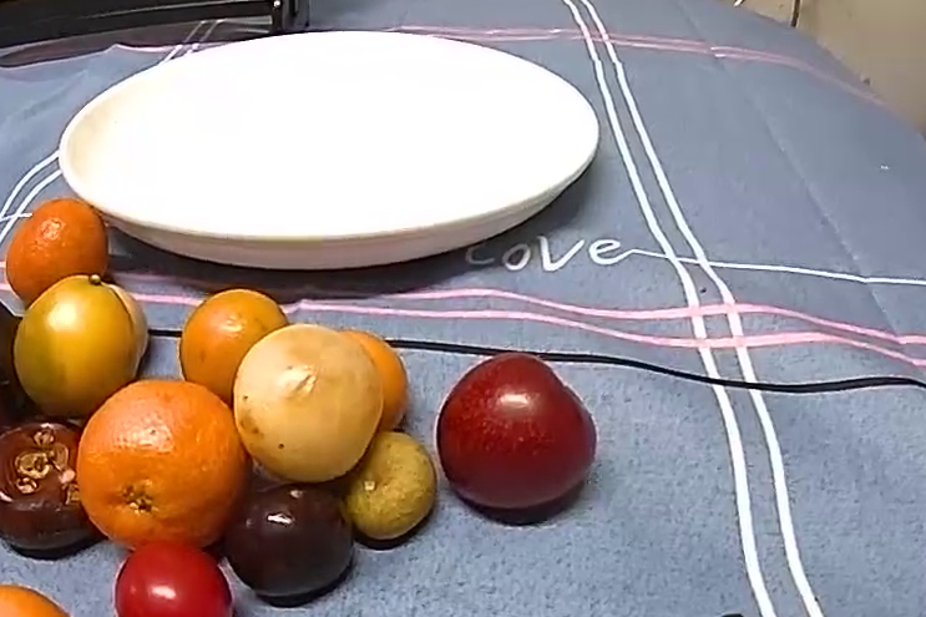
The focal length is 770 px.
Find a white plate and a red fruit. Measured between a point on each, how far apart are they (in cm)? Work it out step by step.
White plate: pixel (300, 147), depth ≈ 37.1 cm
Red fruit: pixel (515, 440), depth ≈ 18.8 cm
Gap across the image ≈ 15.7 cm
Depth gap = 37.1 - 18.8 = 18.3 cm
Total distance = sqrt(gap across the image^2 + depth gap^2) = sqrt(15.7^2 + 18.3^2) = 24.1 cm
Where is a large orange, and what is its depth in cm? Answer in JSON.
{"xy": [59, 243], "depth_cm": 26.7}
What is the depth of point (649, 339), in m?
0.25
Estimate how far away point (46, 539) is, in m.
0.19
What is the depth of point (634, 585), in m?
0.19
